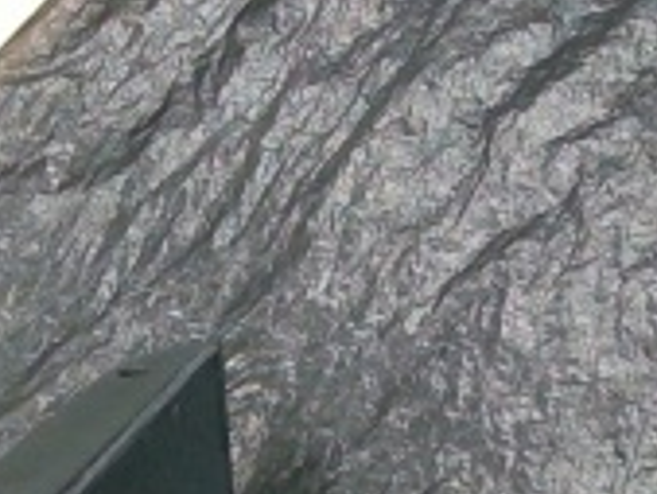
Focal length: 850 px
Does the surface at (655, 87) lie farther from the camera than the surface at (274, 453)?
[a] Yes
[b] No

a

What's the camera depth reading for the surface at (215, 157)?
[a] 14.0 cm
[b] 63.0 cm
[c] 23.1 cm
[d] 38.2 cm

a

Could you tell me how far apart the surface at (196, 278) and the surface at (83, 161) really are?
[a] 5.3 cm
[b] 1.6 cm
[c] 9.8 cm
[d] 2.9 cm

d

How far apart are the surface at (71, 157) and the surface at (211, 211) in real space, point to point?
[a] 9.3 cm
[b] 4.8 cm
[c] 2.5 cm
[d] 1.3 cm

c

